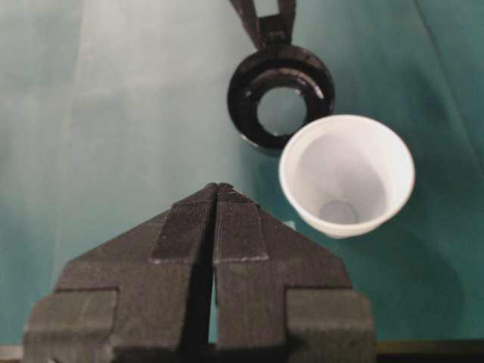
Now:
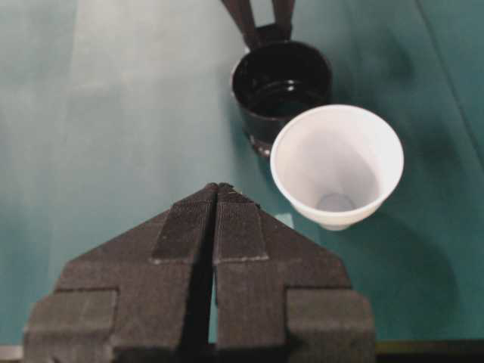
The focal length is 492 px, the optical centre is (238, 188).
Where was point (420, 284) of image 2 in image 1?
[426, 293]
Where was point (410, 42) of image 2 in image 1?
[415, 50]
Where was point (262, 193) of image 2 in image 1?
[266, 200]
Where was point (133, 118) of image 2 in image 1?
[137, 124]
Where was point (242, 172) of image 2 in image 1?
[246, 179]
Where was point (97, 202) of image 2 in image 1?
[100, 208]
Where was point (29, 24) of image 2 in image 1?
[34, 31]
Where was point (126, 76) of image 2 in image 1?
[131, 83]
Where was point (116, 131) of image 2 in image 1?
[120, 137]
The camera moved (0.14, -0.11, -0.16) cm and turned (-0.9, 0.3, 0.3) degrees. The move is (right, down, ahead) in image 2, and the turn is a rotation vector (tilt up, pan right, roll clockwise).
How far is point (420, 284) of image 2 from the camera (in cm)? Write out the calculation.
In image 1: (426, 293)
Lens distortion: small
Corrected for the turn = (426, 293) rotated by (0.9, -0.3, -0.3) degrees = (423, 284)
Shift in x = 423 - 420 = 3 px, too small to triangulate
Estimated depth: about 32.5 cm
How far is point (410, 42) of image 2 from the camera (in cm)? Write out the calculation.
In image 1: (415, 50)
Lens distortion: small
Corrected for the turn = (415, 50) rotated by (0.9, -0.3, -0.3) degrees = (412, 41)
Shift in x = 412 - 410 = 2 px, too small to triangulate
Estimated depth: about 42.0 cm
